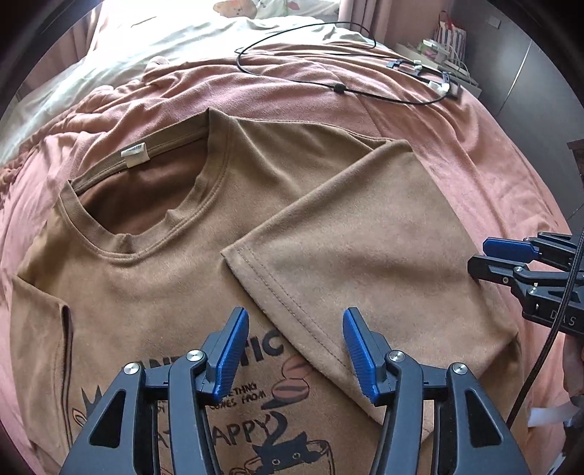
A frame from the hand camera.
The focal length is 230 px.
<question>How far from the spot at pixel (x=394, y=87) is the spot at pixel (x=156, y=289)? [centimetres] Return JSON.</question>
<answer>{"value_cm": 35.0}</answer>
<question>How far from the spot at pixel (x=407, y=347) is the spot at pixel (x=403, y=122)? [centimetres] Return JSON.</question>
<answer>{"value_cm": 23.8}</answer>
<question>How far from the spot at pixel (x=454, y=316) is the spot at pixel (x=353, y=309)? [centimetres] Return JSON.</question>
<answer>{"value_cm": 8.2}</answer>
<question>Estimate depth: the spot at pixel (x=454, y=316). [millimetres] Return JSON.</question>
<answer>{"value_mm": 122}</answer>
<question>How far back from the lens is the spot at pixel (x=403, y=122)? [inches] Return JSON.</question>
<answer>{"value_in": 8.2}</answer>
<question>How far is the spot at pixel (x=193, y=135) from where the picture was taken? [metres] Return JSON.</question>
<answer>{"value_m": 0.165}</answer>
